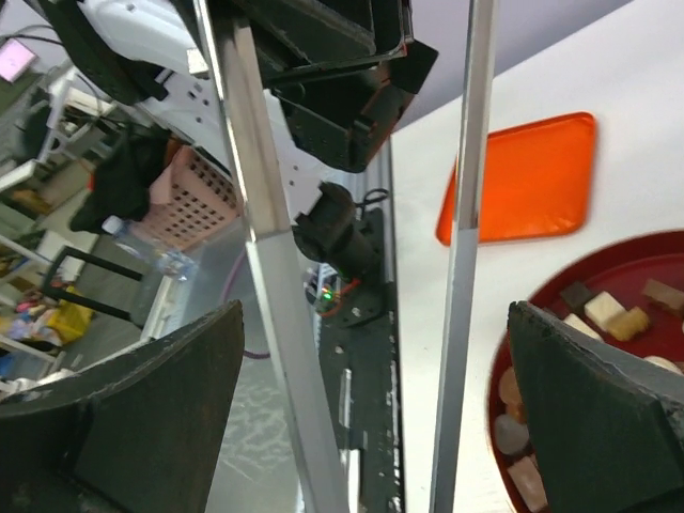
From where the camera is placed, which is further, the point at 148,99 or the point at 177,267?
the point at 177,267

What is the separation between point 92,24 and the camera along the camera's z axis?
1.183 ft

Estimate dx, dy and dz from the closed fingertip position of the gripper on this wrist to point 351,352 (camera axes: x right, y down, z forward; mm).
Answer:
(2, 101, 423)

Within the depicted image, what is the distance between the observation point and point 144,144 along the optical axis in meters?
0.926

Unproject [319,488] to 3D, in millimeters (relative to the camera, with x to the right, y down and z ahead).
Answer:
(-5, 54, 107)

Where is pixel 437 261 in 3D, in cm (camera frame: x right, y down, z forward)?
(12.2, 0.6, 57.6)

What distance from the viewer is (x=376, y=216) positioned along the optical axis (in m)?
0.689

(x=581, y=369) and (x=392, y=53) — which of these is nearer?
(x=581, y=369)

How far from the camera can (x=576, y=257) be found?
456 mm

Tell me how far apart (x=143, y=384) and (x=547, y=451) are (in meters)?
0.094

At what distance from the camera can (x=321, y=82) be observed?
0.910 feet

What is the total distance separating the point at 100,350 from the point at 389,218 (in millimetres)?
2943

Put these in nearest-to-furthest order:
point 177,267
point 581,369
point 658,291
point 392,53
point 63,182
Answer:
point 581,369 → point 392,53 → point 658,291 → point 177,267 → point 63,182

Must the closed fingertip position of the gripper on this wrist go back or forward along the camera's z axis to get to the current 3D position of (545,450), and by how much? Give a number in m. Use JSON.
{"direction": "back", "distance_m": 0.037}

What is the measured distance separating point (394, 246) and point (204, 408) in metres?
0.538

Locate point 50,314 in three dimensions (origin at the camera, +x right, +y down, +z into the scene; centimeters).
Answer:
(-200.1, 40.3, 334.2)

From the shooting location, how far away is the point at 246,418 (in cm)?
62.4

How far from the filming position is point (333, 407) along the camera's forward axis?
0.538m

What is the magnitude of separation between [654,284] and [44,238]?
4.922m

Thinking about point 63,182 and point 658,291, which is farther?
point 63,182

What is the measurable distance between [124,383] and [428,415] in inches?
16.54

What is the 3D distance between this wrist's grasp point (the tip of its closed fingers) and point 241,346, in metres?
0.044

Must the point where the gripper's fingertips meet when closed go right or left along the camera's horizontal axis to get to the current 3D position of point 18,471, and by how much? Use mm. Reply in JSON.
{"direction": "left", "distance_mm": 51}

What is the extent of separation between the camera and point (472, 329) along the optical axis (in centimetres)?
48.5

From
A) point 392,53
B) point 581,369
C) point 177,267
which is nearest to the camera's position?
point 581,369

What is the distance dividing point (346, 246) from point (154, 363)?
19.84 inches

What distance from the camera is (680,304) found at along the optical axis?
1.141 ft
